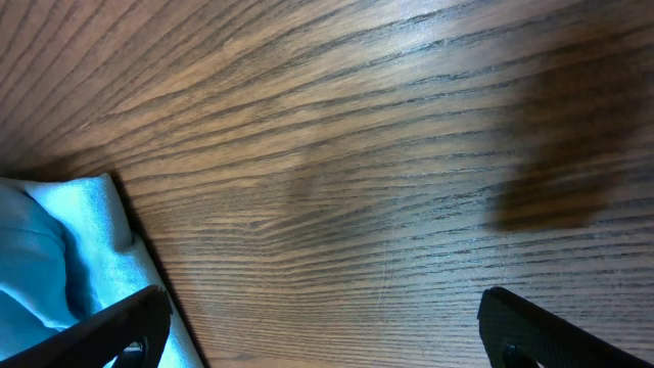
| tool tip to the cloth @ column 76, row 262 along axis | 103 mm |
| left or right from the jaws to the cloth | left |
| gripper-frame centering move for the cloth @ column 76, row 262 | left: 165 mm, down: 67 mm |
